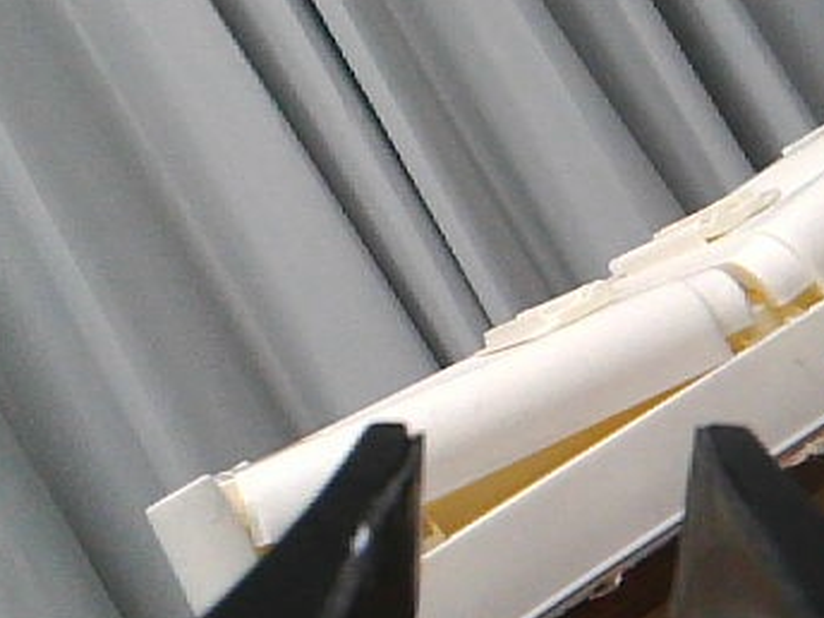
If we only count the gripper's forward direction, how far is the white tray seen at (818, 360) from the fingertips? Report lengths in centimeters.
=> Approximately 18.4 centimeters.
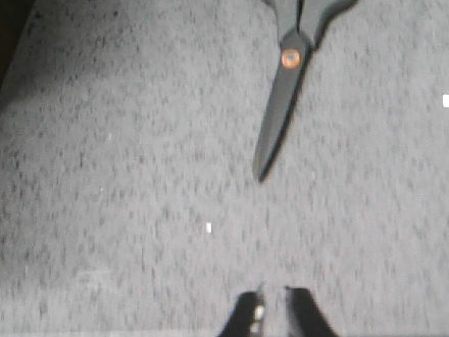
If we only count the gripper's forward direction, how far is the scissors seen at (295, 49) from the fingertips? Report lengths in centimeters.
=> Approximately 20.7 centimeters.
